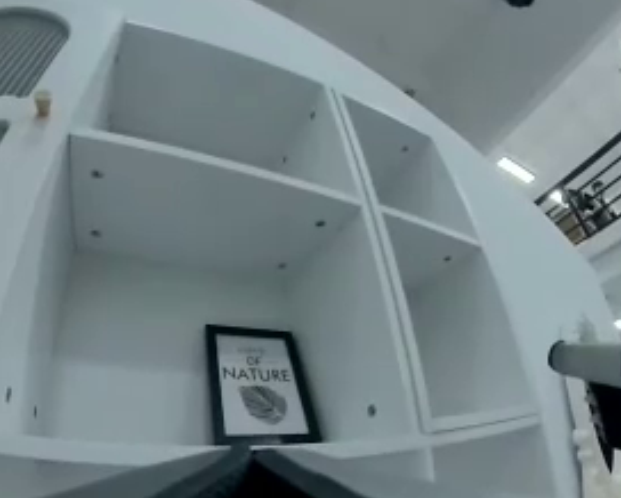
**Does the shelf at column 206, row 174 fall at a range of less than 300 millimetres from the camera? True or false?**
False

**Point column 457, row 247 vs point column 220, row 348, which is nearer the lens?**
Point column 220, row 348

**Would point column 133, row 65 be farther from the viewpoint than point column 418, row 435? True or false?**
True

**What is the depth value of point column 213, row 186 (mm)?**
419 millimetres

